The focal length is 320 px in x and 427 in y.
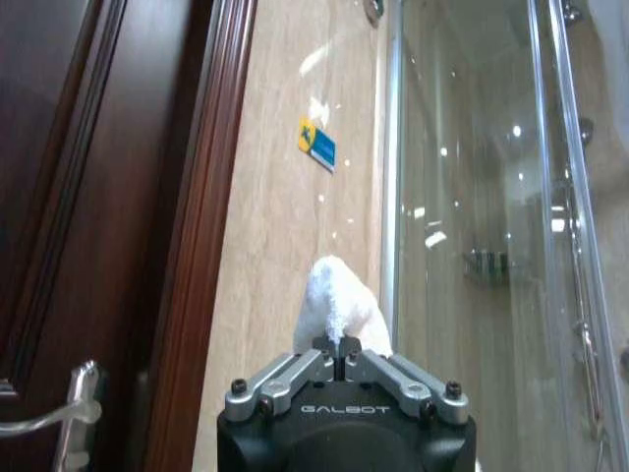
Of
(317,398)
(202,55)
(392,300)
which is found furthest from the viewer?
(392,300)

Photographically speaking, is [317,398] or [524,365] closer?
[317,398]

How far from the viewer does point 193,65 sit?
59.2 centimetres

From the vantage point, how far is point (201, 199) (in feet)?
1.666

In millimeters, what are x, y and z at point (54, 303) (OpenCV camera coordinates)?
(-369, 68, 440)

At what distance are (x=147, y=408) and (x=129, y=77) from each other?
1.341 feet

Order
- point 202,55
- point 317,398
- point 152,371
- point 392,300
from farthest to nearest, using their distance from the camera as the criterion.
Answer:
point 392,300
point 202,55
point 152,371
point 317,398

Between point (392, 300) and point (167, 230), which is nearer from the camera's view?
point (167, 230)

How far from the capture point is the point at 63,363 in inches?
17.22

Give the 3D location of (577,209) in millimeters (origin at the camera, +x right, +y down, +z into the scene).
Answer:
(499, -42, 618)

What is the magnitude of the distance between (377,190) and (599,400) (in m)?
0.569

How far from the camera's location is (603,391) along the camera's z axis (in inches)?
21.42

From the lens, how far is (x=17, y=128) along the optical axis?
440mm

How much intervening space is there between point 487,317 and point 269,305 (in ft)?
1.602

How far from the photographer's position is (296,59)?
730mm

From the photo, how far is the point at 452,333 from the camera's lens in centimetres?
75.8

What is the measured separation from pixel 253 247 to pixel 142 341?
0.208 metres

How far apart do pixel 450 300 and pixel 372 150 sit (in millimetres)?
368

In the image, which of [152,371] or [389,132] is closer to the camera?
[152,371]

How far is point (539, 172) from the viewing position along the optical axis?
2.194 feet

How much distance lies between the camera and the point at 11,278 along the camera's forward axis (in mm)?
415

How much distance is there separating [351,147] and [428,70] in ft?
1.330

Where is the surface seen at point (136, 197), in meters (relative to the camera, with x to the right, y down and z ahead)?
(-0.306, -0.052, 0.529)
